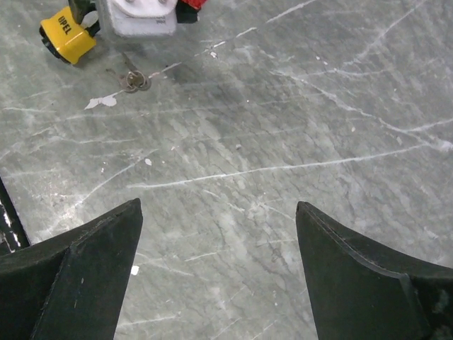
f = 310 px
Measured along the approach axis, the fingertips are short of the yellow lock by 22 centimeters.
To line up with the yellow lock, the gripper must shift left.
